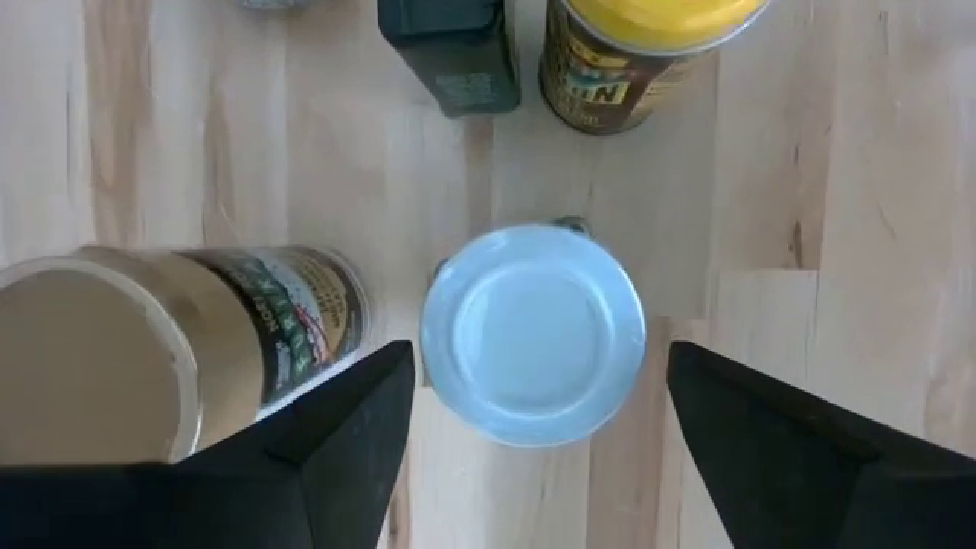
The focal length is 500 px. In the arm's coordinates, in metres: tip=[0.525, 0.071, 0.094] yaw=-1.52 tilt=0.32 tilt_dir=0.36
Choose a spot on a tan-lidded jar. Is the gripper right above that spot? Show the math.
Tan-lidded jar: pixel (124, 359)
Going straight down, the gripper lands at: (545, 360)
Error right in the picture: about -0.087 m
Error up in the picture: about 0.001 m
Picture right, in the arm's axes = (cos(yaw), sin(yaw)) = (cos(-1.52), sin(-1.52)) = (0.051, -0.999)
Picture up, in the arm's axes = (-sin(yaw), cos(yaw)) = (0.999, 0.051)
Move = error right * picture right + error up * picture up = -0.087 * (0.051, -0.999) + 0.001 * (0.999, 0.051) = (-0.003, 0.087) m
New position = tip + move = (0.525, 0.071) + (-0.003, 0.087) = (0.522, 0.158) m
Length of the move = sqrt((-0.003)^2 + 0.087^2) = 0.087 m
Lined up (within 0.02 m)? 0.087 >= 0.02, so no
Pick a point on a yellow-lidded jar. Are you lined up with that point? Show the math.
Yellow-lidded jar: pixel (648, 38)
Going straight down, the gripper lands at: (545, 360)
Error right in the picture: about 0.019 m
Error up in the picture: about 0.065 m
Picture right, in the arm's axes = (cos(yaw), sin(yaw)) = (cos(-1.52), sin(-1.52)) = (0.051, -0.999)
Picture up, in the arm's axes = (-sin(yaw), cos(yaw)) = (0.999, 0.051)
Move = error right * picture right + error up * picture up = 0.019 * (0.051, -0.999) + 0.065 * (0.999, 0.051) = (0.066, -0.016) m
New position = tip + move = (0.525, 0.071) + (0.066, -0.016) = (0.591, 0.055) m
Length of the move = sqrt(0.066^2 + (-0.016)^2) = 0.068 m
Lined up (within 0.02 m)? 0.068 >= 0.02, so no
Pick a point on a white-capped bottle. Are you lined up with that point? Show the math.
White-capped bottle: pixel (532, 334)
Going straight down, the gripper lands at: (545, 360)
Error right in the picture: about -0.003 m
Error up in the picture: about 0.008 m
Picture right, in the arm's axes = (cos(yaw), sin(yaw)) = (cos(-1.52), sin(-1.52)) = (0.051, -0.999)
Picture up, in the arm's axes = (-sin(yaw), cos(yaw)) = (0.999, 0.051)
Move = error right * picture right + error up * picture up = -0.003 * (0.051, -0.999) + 0.008 * (0.999, 0.051) = (0.008, 0.003) m
New position = tip + move = (0.525, 0.071) + (0.008, 0.003) = (0.533, 0.074) m
Length of the move = sqrt(0.008^2 + 0.003^2) = 0.009 m
Lined up (within 0.02 m)? 0.009 < 0.02, so yes
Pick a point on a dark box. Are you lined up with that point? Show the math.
Dark box: pixel (450, 48)
Going straight down, the gripper lands at: (545, 360)
Error right in the picture: about -0.025 m
Error up in the picture: about 0.075 m
Picture right, in the arm's axes = (cos(yaw), sin(yaw)) = (cos(-1.52), sin(-1.52)) = (0.051, -0.999)
Picture up, in the arm's axes = (-sin(yaw), cos(yaw)) = (0.999, 0.051)
Move = error right * picture right + error up * picture up = -0.025 * (0.051, -0.999) + 0.075 * (0.999, 0.051) = (0.074, 0.029) m
New position = tip + move = (0.525, 0.071) + (0.074, 0.029) = (0.599, 0.100) m
Length of the move = sqrt(0.074^2 + 0.029^2) = 0.079 m
Lined up (within 0.02 m)? 0.079 >= 0.02, so no
